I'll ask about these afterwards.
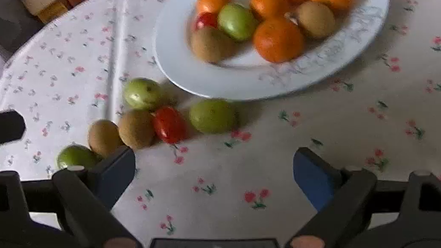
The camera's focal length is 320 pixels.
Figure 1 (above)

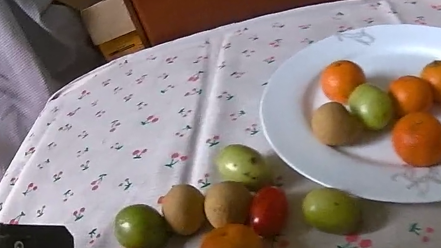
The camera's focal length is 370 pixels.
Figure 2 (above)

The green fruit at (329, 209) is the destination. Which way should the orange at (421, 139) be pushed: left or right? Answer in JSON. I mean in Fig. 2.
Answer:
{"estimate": "left"}
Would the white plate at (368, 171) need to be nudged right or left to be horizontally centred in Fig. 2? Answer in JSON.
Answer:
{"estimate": "left"}
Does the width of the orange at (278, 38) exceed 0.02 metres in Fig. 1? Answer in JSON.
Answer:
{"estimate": true}
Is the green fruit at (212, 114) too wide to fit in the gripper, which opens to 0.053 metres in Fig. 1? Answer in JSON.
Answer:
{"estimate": false}
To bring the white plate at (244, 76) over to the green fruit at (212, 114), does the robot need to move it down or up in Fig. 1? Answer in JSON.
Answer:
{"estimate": "down"}
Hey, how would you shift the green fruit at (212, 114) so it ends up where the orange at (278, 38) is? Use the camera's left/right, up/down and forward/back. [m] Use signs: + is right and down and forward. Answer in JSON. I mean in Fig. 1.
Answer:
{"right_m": 0.043, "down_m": -0.049, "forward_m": 0.010}
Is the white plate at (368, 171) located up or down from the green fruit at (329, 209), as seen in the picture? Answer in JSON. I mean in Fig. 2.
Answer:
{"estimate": "up"}
